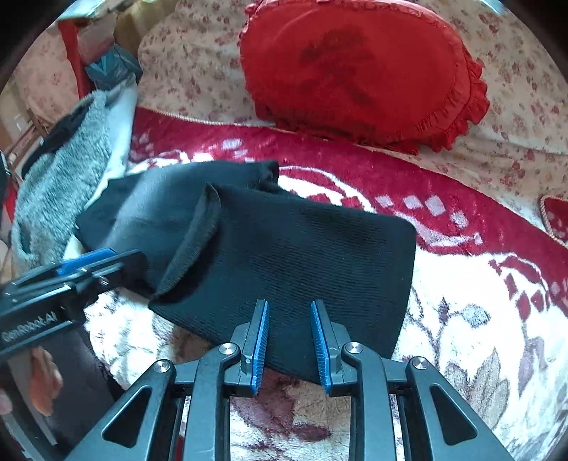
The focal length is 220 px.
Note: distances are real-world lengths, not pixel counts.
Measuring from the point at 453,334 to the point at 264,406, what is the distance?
0.15 m

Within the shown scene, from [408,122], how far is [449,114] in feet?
0.24

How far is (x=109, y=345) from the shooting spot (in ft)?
0.53

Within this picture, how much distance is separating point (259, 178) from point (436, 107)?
287 mm

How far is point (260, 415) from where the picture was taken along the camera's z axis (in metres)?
0.12

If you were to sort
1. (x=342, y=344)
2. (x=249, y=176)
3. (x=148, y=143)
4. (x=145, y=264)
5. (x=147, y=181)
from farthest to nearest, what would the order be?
(x=148, y=143) → (x=147, y=181) → (x=249, y=176) → (x=145, y=264) → (x=342, y=344)

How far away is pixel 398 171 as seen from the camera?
22.1cm

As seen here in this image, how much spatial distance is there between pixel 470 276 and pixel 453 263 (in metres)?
0.02

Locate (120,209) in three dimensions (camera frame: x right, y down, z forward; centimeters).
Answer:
(-20.9, -5.3, 21.4)

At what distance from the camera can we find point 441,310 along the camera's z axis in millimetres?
134

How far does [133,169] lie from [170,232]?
283mm

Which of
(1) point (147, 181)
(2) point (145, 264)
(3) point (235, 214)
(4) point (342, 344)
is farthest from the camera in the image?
(1) point (147, 181)

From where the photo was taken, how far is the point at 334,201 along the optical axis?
19.8cm

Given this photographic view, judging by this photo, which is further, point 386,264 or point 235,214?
point 235,214

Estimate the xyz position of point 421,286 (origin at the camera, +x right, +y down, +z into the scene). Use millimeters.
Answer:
(107, 28, 148)

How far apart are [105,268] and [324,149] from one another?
0.866 feet

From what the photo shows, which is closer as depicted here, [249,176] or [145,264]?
[145,264]

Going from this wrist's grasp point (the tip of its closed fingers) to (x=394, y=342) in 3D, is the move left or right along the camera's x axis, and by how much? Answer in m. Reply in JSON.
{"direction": "right", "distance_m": 0.065}

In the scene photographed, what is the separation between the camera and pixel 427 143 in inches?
11.53

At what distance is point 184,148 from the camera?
32.5cm

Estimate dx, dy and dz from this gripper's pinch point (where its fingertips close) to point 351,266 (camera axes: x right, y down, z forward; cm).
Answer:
(4.0, -2.7, 0.5)

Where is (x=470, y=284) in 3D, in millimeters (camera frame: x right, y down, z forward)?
(159, 28, 137)

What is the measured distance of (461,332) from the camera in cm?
12.0

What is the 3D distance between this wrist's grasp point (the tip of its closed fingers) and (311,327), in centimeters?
2.2

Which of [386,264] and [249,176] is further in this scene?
[249,176]

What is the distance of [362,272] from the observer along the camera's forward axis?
0.431ft

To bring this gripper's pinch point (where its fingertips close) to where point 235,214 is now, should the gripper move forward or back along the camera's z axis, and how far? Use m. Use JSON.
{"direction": "forward", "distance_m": 0.026}
